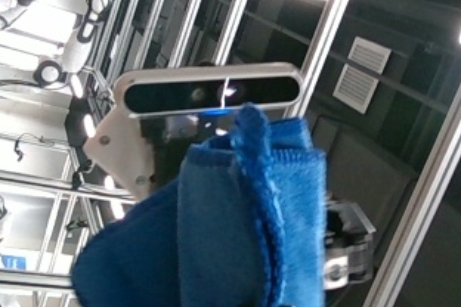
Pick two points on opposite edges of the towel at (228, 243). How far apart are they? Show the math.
Real size: about 8.3 cm
Edge pixels: (73, 278), (324, 223)
Size in pixels = sqrt((324 - 73)^2 + (278 - 223)^2) = 257 px
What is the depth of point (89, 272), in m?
0.179
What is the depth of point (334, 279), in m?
0.299
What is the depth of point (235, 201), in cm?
15.9
